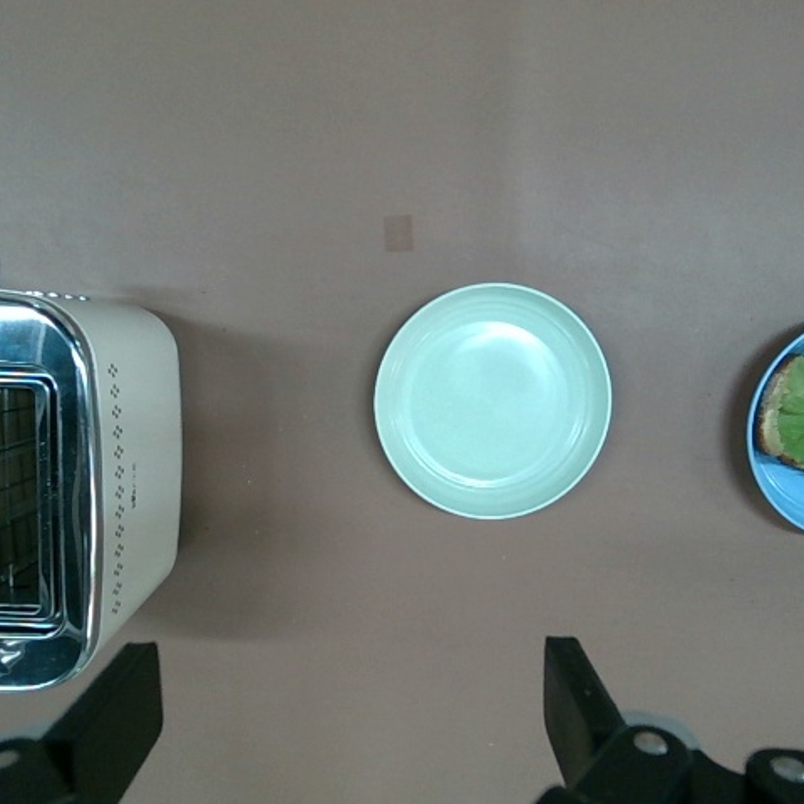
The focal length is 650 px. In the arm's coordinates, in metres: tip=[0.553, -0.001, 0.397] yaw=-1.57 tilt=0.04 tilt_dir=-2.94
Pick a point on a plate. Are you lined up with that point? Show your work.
Plate: at (494, 384)
Spot straight below the gripper: (381, 425)
Offset right in the picture ≈ 0.097 m
Offset up in the picture ≈ 0.031 m
Picture right, in the arm's axes = (cos(yaw), sin(yaw)) = (cos(-1.57), sin(-1.57)) = (0.001, -1.000)
Picture up, in the arm's axes = (-sin(yaw), cos(yaw)) = (1.000, 0.001)
Move = offset right × picture right + offset up × picture up = 0.097 × (0.001, -1.000) + 0.031 × (1.000, 0.001) = (0.031, -0.097) m
Goal = tip + move = (0.553, -0.001) + (0.031, -0.097) = (0.584, -0.098) m
Length of the move = √(0.031² + (-0.097)²) = 0.102 m
Lined up (within 0.02 m)? 0.102 ≥ 0.02, so no
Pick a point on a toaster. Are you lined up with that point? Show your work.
Toaster: at (54, 386)
Spot straight below the gripper: (381, 425)
Offset right in the picture ≈ -0.189 m
Offset up in the picture ≈ 0.050 m
Picture right, in the arm's axes = (cos(yaw), sin(yaw)) = (cos(-1.57), sin(-1.57)) = (0.001, -1.000)
Picture up, in the arm's axes = (-sin(yaw), cos(yaw)) = (1.000, 0.001)
Move = offset right × picture right + offset up × picture up = -0.189 × (0.001, -1.000) + 0.050 × (1.000, 0.001) = (0.050, 0.189) m
Goal = tip + move = (0.553, -0.001) + (0.050, 0.189) = (0.603, 0.188) m
Length of the move = √(0.050² + 0.189²) = 0.196 m
Lined up (within 0.02 m)? 0.196 ≥ 0.02, so no
